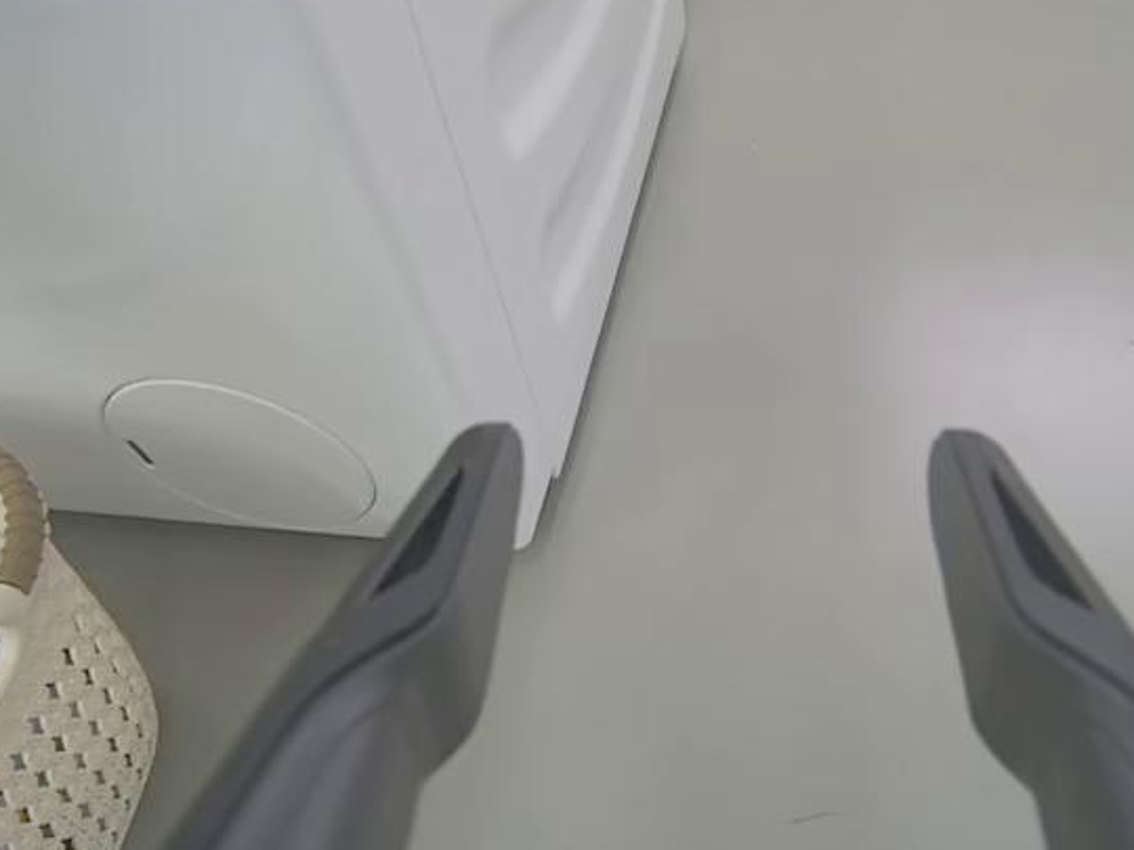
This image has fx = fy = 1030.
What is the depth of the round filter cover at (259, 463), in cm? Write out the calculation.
True size ≈ 10.8 cm
Edges: (100, 416), (377, 499)
Apparent size = sqrt((377 - 100)^2 + (499 - 416)^2) = 289 px
Depth = focal length * true size / apparent size = 1030 * 10.8 / 289 = 38.5 cm
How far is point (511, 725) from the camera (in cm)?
39.6
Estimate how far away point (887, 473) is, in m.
0.458
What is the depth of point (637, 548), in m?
0.444
